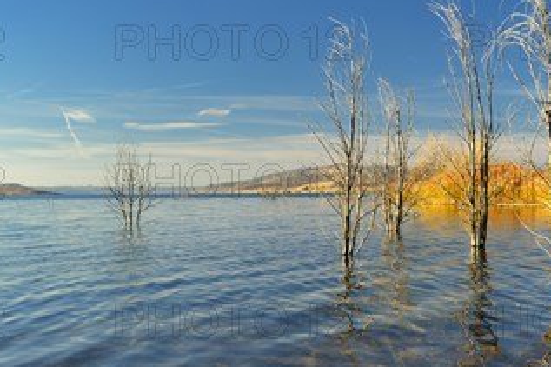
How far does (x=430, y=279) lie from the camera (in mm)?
15077

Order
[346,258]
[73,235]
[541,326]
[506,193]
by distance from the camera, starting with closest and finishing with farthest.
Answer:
1. [541,326]
2. [346,258]
3. [73,235]
4. [506,193]

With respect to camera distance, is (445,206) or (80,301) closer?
(80,301)

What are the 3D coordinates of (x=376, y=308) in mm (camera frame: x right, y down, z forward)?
(2062, 2572, 11513)

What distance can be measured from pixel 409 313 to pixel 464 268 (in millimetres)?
6635

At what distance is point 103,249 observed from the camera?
2462 centimetres

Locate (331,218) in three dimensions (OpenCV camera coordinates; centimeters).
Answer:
(451, 289, 4622)

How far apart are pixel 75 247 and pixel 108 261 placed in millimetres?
5742

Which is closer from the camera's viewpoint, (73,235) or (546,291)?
(546,291)

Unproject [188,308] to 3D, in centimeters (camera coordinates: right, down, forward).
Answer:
(-185, 268, 1206)

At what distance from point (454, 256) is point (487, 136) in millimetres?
4422

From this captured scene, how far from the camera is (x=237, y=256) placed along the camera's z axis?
21.5 m

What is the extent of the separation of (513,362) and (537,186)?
44.5 metres

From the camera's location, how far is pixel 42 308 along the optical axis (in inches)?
472

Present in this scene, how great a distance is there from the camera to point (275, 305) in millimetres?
12232

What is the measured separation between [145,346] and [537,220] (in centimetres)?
3219

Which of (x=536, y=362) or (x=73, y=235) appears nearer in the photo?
(x=536, y=362)

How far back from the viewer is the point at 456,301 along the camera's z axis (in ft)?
39.2

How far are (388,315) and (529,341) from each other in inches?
109

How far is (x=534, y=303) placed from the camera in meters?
11.7

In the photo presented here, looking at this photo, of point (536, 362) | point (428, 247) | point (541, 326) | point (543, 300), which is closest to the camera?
point (536, 362)

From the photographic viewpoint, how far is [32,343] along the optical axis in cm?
920

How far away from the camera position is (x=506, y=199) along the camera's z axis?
50.3m
